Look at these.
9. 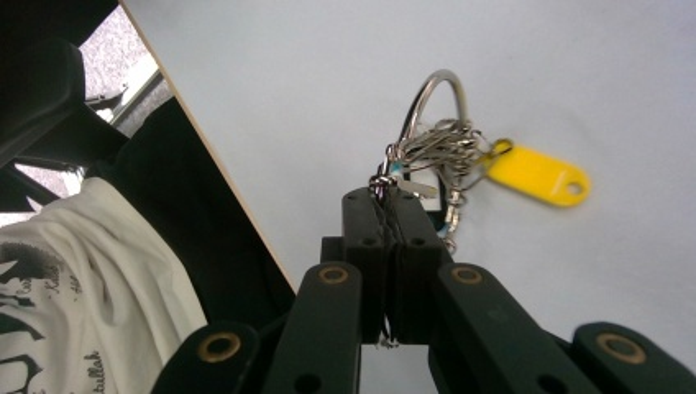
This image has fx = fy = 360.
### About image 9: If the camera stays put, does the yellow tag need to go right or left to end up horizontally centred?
left

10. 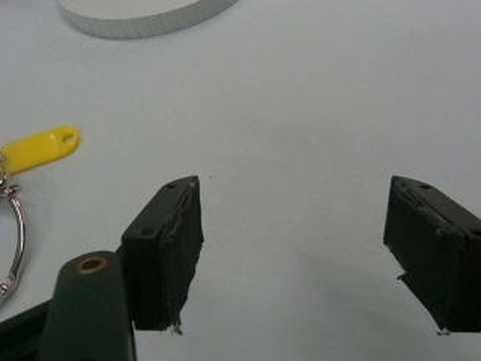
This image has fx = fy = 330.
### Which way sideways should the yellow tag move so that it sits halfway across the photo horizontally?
right

